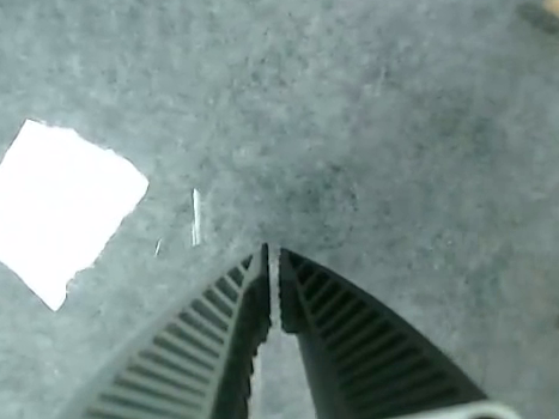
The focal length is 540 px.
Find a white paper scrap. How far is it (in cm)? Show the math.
Location: (47, 207)
Edge pixels: (9, 267), (94, 144)
Size in the image = √((94 - 9)² + (267 - 144)²) = 150 px
Physical size ≈ 3.9 cm
Depth = focal length · physical size / size in the image = 540 · 3.9 / 150 = 14.0 cm
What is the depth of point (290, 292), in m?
0.113
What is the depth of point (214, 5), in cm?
13.1
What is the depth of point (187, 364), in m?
0.088
